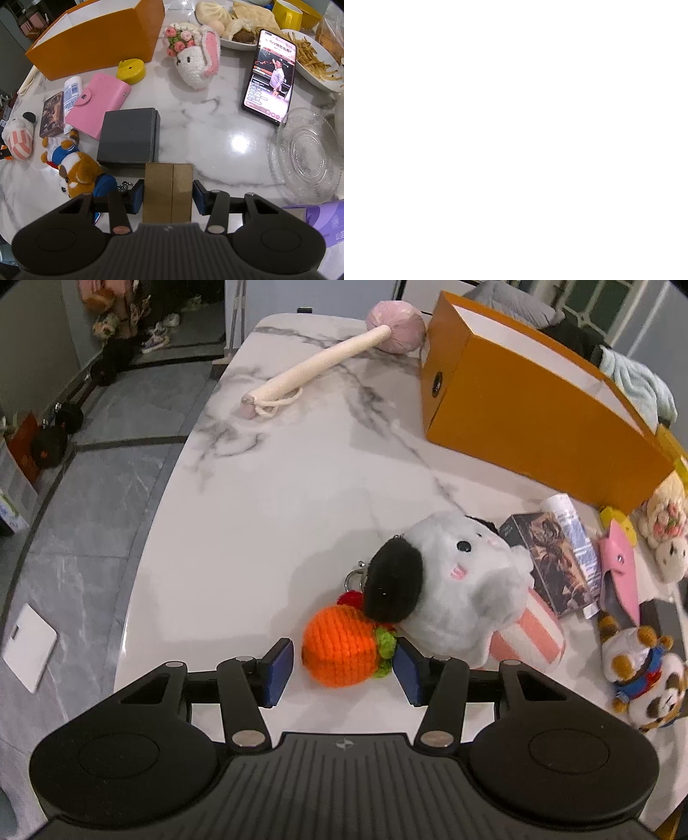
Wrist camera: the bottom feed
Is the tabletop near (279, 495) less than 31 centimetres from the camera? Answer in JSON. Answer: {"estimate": true}
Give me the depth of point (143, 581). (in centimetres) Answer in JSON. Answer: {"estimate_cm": 17.8}
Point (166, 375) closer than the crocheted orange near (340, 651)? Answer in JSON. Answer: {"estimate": false}
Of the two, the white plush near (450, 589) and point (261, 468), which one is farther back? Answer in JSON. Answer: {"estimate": "point (261, 468)"}
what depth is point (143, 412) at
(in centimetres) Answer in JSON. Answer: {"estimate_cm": 127.2}
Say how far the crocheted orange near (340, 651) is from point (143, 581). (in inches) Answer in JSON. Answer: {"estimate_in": 5.5}
